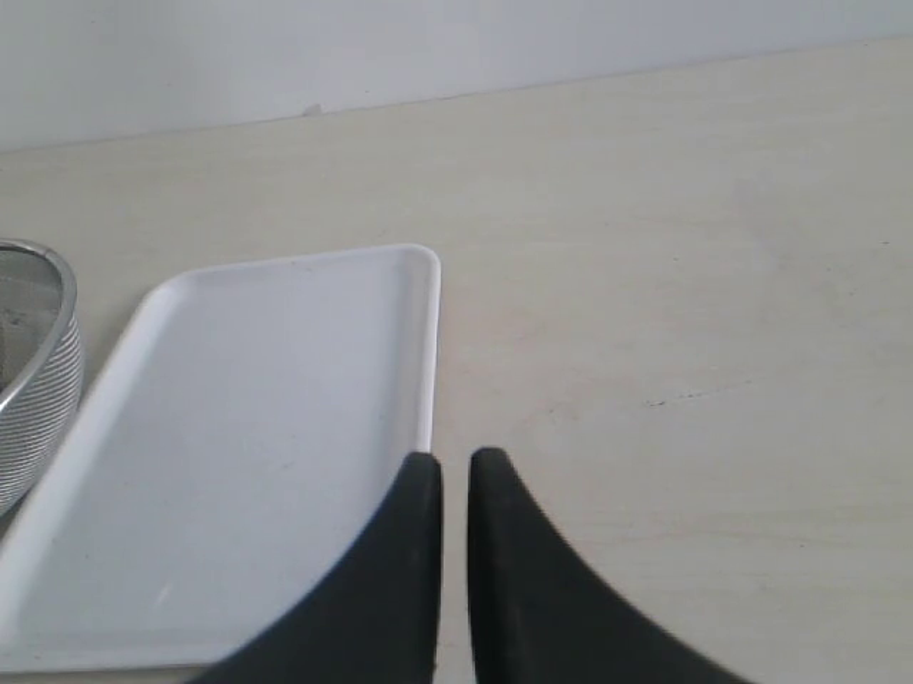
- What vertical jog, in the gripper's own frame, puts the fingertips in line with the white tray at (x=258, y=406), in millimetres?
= down by 111
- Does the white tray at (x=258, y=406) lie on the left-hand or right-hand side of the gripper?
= left
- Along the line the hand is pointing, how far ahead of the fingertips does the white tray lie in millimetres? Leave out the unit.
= 243
